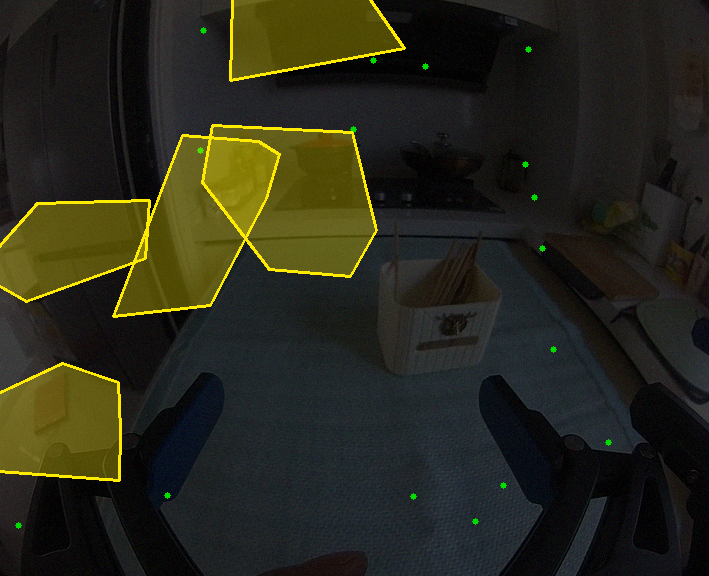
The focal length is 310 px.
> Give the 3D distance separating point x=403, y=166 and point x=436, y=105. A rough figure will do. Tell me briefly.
Straight-line distance, point x=403, y=166 to point x=436, y=105: 33 cm.
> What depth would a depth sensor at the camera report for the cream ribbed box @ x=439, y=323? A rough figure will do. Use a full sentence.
The depth of the cream ribbed box @ x=439, y=323 is 39 cm.
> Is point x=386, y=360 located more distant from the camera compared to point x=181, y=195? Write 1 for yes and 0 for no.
0
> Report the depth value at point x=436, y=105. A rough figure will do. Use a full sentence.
The z-distance from the camera to point x=436, y=105 is 114 cm.
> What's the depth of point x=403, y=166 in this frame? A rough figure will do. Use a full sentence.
By my estimate, point x=403, y=166 is 129 cm from the camera.
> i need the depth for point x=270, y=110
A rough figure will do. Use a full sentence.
In camera coordinates, point x=270, y=110 has a depth of 114 cm.
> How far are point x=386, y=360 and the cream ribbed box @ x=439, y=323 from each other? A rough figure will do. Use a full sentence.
Taking depth into account, point x=386, y=360 and the cream ribbed box @ x=439, y=323 are 11 cm apart.
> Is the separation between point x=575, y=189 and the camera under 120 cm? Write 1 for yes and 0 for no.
1
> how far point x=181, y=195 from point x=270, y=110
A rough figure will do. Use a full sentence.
Point x=181, y=195 and point x=270, y=110 sit about 65 cm from each other.
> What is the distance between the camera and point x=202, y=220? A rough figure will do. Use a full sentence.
The scene depth at point x=202, y=220 is 87 cm.
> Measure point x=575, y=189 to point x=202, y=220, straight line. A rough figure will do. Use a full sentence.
From point x=575, y=189 to point x=202, y=220 it is 127 cm.
